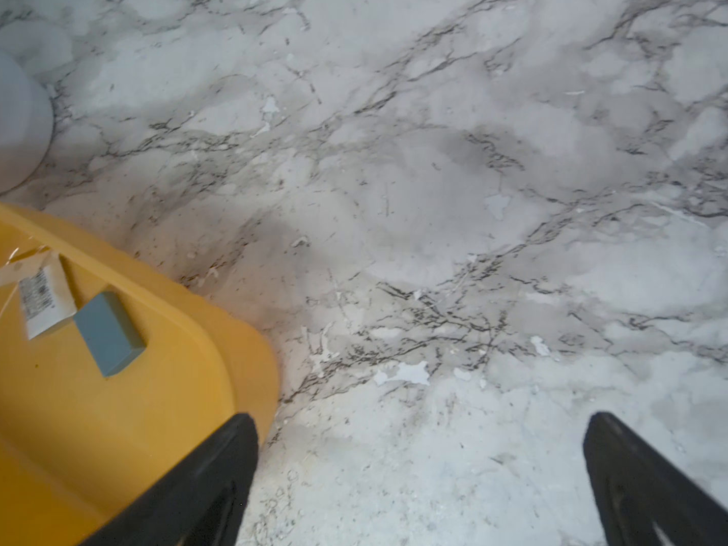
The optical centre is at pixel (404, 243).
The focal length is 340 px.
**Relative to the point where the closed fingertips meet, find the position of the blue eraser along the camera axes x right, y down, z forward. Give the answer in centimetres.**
(-19.1, 0.4, 11.8)

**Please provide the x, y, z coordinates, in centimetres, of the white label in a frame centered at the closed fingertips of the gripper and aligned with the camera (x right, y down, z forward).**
(-24.1, -1.6, 12.7)

